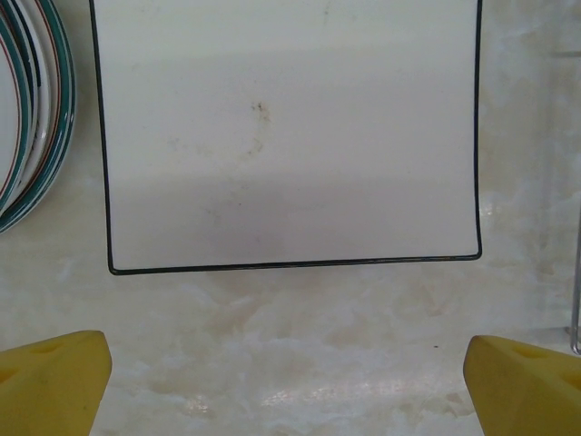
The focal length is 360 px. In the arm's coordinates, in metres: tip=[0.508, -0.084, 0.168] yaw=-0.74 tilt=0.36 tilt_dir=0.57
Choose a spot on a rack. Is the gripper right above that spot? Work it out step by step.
Rack: pixel (576, 309)
Going straight down, the gripper lands at: (267, 258)
Offset right in the picture ~ 0.229 m
Offset up in the picture ~ -0.049 m
Picture right, in the arm's axes = (cos(yaw), sin(yaw)) = (cos(-0.74), sin(-0.74)) = (0.738, -0.674)
Picture up, in the arm's axes = (-sin(yaw), cos(yaw)) = (0.674, 0.738)
Move = offset right * picture right + offset up * picture up = 0.229 * (0.738, -0.674) + (-0.049) * (0.674, 0.738) = (0.136, -0.191) m
New position = tip + move = (0.508, -0.084) + (0.136, -0.191) = (0.644, -0.275) m
Length of the move = sqrt(0.136**2 + (-0.191)**2) = 0.234 m
Lined up (within 0.02 m)? 0.234 >= 0.02, so no
